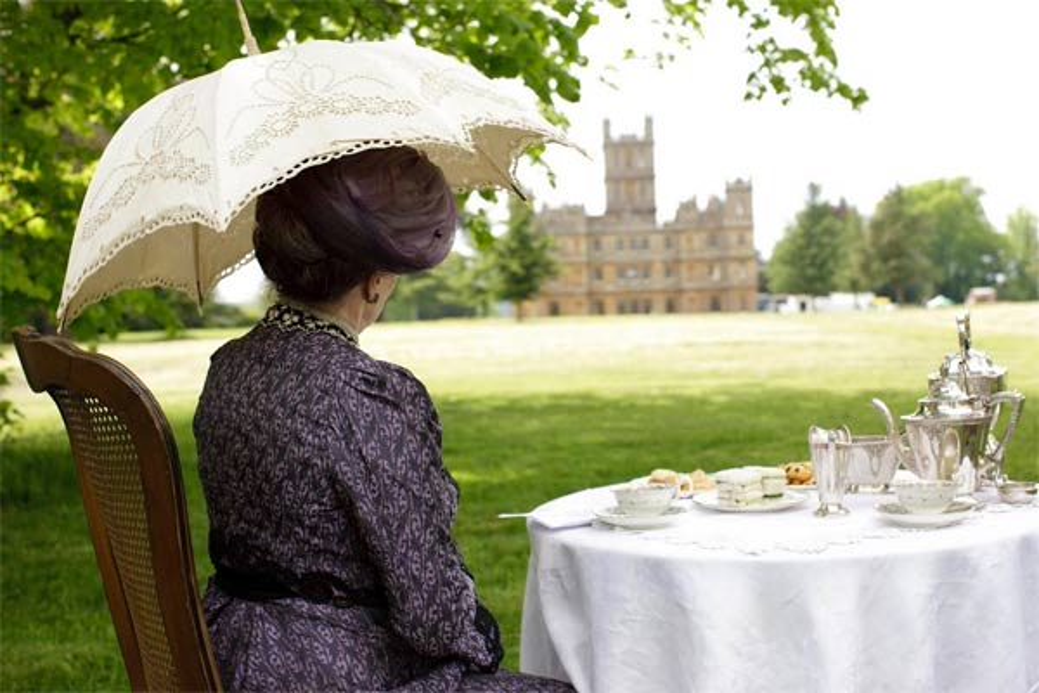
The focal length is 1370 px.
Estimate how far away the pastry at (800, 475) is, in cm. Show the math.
Edge pixels: (784, 473), (813, 473)
True span ≈ 6.2 cm
Span in the image = 813 - 784 = 29 px
Depth = focal length × true span / span in the image = 1370 × 6.2 / 29 = 292.9 cm
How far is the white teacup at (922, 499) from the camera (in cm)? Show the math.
Edge pixels: (894, 495), (956, 496)
True span ≈ 11.0 cm
Span in the image = √((956 - 894)² + (496 - 495)²) = 62 px
Depth = focal length × true span / span in the image = 1370 × 11.0 / 62 = 243.1 cm
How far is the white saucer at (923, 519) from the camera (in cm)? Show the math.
Edge pixels: (876, 510), (981, 508)
True span ≈ 18.6 cm
Span in the image = √((981 - 876)² + (510 - 508)²) = 105 px
Depth = focal length × true span / span in the image = 1370 × 18.6 / 105 = 242.7 cm
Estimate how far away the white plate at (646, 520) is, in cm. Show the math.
Edge pixels: (596, 514), (686, 512)
True span ≈ 16.7 cm
Span in the image = √((686 - 596)² + (514 - 512)²) = 90 px
Depth = focal length × true span / span in the image = 1370 × 16.7 / 90 = 254.2 cm
